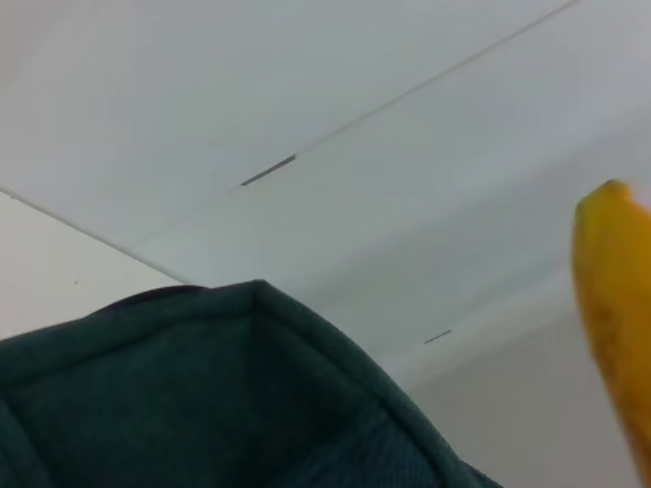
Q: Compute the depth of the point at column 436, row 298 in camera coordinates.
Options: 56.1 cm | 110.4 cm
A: 110.4 cm
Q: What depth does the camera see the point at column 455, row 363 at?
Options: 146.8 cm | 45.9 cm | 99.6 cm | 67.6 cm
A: 146.8 cm
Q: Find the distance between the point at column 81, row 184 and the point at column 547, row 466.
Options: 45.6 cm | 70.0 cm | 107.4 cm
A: 107.4 cm
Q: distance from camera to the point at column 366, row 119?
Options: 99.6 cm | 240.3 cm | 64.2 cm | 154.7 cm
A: 64.2 cm
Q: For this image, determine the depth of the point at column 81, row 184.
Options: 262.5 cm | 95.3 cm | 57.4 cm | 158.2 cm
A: 57.4 cm
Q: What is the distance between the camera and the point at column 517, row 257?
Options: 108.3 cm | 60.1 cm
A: 108.3 cm
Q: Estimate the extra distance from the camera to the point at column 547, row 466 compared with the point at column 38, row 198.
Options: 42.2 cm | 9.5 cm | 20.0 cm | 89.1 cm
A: 89.1 cm
